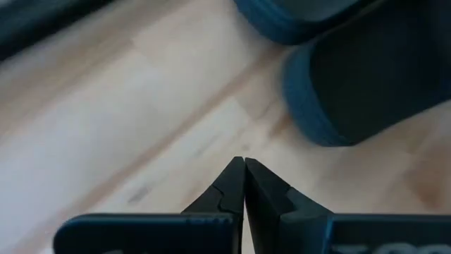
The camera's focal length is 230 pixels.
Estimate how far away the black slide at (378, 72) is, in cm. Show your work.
Real size ~ 7.7 cm
Endpoints: (353, 21), (401, 120)
Apparent size = sqrt((401 - 353)**2 + (120 - 21)**2) = 110 px
Depth = focal length * real size / apparent size = 230 * 7.7 / 110 = 16.1 cm
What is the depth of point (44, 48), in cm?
13.6
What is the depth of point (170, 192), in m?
0.14
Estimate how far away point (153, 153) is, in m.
0.14
